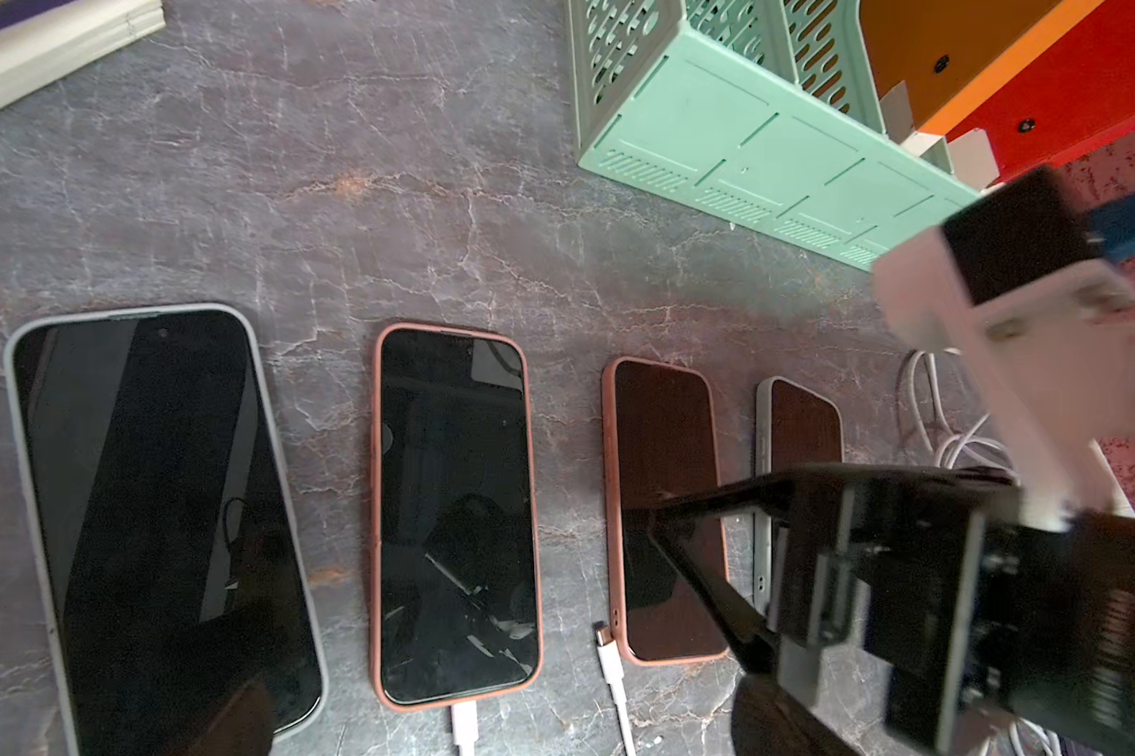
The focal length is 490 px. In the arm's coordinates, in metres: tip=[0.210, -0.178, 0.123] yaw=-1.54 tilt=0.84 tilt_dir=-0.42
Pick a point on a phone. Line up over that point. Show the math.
Phone: pixel (144, 429)
Where the gripper would land: (381, 634)
Error right in the image ~ -0.087 m
Error up in the image ~ 0.068 m
Image right, in the arm's axes = (cos(yaw), sin(yaw)) = (cos(-1.54), sin(-1.54)) = (0.031, -1.000)
Image up, in the arm's axes = (-sin(yaw), cos(yaw)) = (1.000, 0.031)
Move = error right * image right + error up * image up = -0.087 * (0.031, -1.000) + 0.068 * (1.000, 0.031) = (0.065, 0.089) m
New position = tip + move = (0.210, -0.178) + (0.065, 0.089) = (0.275, -0.089) m
Length of the move = sqrt(0.065**2 + 0.089**2) = 0.110 m
Already lined up (within 0.02 m)? 0.110 >= 0.02, so no
